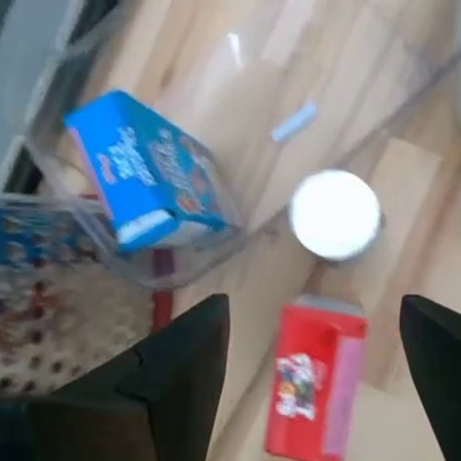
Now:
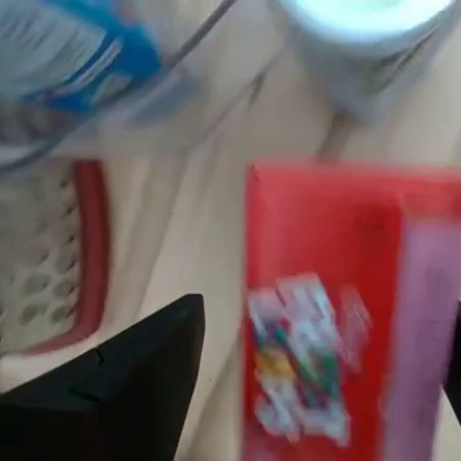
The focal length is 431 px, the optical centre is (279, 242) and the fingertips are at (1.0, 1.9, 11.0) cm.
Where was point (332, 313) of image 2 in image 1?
[310, 370]
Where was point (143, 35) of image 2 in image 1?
[220, 220]
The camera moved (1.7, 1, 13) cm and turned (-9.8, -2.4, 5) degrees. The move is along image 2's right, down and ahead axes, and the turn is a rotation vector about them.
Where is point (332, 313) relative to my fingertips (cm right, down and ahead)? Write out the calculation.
In image 1: (310, 370)
Lens distortion: small
With the camera's turn undone = (310, 370) rotated by (9.8, 2.4, -5) degrees = (334, 290)
Parallax in y = 290 - 313 = -23 px
Pixels from centre = 290 - 242 = 48 px
Depth = (focal length * move down - pixels from centre * move ahead) / parallax = (431 * 1 - 48 * 13) / (-23) = (431 - 624) / (-23) = -193 / (-23) = 8.4 cm
Right of the camera = (x - centre x) * depth / focal length = (332 - 279) * 8.4 / 431 = 1.0 cm
Down from the camera = (y - centre y) * depth / focal length = (313 - 242) * 8.4 / 431 = 1.4 cm
Offset = (right, down, depth) - fingertips = (1.0, 1.4, 8.4) - (1.0, 1.9, 11.0) = (0.0, -0.5, -2.6) cm
If I closed now, would that point be between the fingertips? maybe
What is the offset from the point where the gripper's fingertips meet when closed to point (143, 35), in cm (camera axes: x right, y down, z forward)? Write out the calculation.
In image 1: (220, 220)
Lens distortion: small
With the camera's turn undone = (220, 220) rotated by (9.8, 2.4, -5) degrees = (232, 150)
Parallax in y = 150 - 35 = 115 px
Pixels from centre = 150 - 242 = -92 px
Depth = (focal length * move down - pixels from centre * move ahead) / parallax = (431 * 1 - (-92) * 13) / 115 = (431 - (-1196)) / 115 = 1627 / 115 = 14.1 cm
Right of the camera = (x - centre x) * depth / focal length = (143 - 279) * 14.1 / 431 = -4.4 cm
Down from the camera = (y - centre y) * depth / focal length = (35 - 242) * 14.1 / 431 = -6.8 cm
Offset = (right, down, depth) - fingertips = (-4.4, -6.8, 14.1) - (1.0, 1.9, 11.0) = (-5.4, -8.7, 3.1) cm
If I closed now, would that point be between the fingertips? no
